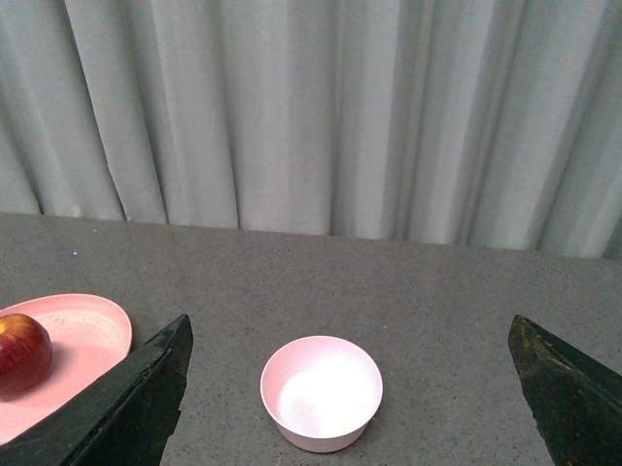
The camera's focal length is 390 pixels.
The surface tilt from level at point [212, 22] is 83°.
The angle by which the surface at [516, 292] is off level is 0°.
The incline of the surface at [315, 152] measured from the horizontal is 88°.
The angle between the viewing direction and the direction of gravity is 60°.
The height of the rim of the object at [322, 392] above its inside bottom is 3.8cm.
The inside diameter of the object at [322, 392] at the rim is 11.7cm.
